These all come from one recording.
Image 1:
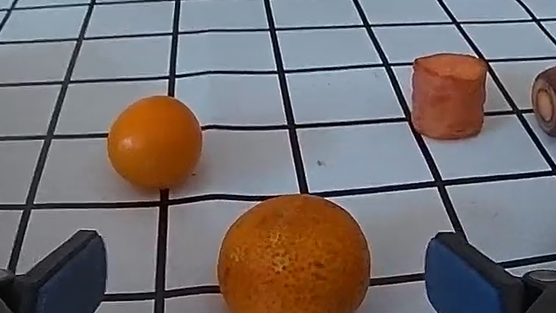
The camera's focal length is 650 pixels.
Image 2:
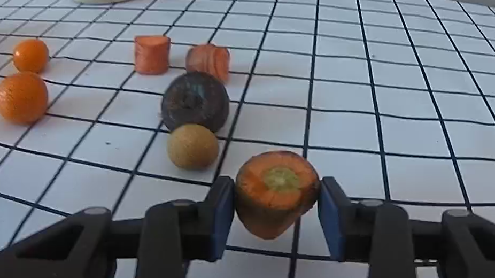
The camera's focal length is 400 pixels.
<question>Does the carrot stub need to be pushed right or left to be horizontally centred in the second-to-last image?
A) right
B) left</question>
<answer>B)</answer>
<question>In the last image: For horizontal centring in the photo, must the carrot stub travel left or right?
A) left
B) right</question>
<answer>B)</answer>
